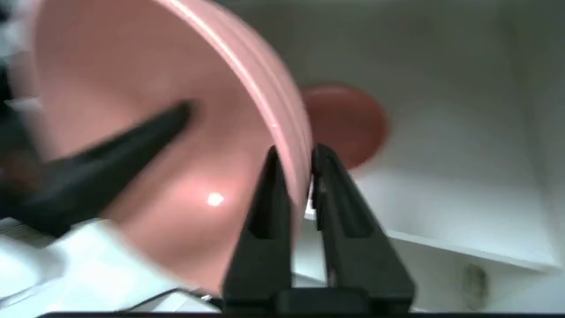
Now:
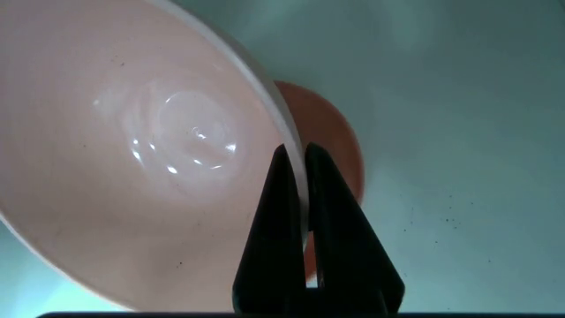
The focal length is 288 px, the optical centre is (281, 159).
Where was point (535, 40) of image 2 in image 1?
[485, 79]
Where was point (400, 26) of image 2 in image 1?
[420, 64]
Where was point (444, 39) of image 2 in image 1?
[441, 73]
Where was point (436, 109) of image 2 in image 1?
[430, 106]
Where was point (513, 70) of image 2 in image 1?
[471, 91]
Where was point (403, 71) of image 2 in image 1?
[418, 87]
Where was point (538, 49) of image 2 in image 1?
[485, 83]
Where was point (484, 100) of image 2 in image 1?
[454, 104]
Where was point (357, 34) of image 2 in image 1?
[397, 66]
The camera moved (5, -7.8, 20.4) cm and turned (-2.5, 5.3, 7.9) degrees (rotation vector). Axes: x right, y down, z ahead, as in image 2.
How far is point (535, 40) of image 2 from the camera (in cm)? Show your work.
In image 1: (485, 79)
Lens distortion: small
With the camera's turn undone = (485, 79) rotated by (2.5, -5.3, -7.9) degrees = (437, 46)
Disparity in x = 437 - 535 = -98 px
Pixels from centre = 437 - 281 = 156 px
Depth = (focal length * move right - pixels from centre * move ahead) / disparity = (288 * 5 - 156 * 20.4) / (-98) = (1440 - 3182.4) / (-98) = -1742.4 / (-98) = 17.8 cm
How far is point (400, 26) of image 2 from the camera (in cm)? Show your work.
In image 1: (420, 64)
Lens distortion: small
With the camera's turn undone = (420, 64) rotated by (2.5, -5.3, -7.9) degrees = (376, 38)
Disparity in x = 376 - 400 = -24 px
Pixels from centre = 376 - 281 = 95 px
Depth = (focal length * move right - pixels from centre * move ahead) / disparity = (288 * 5 - 95 * 20.4) / (-24) = (1440 - 1938) / (-24) = -498 / (-24) = 20.8 cm
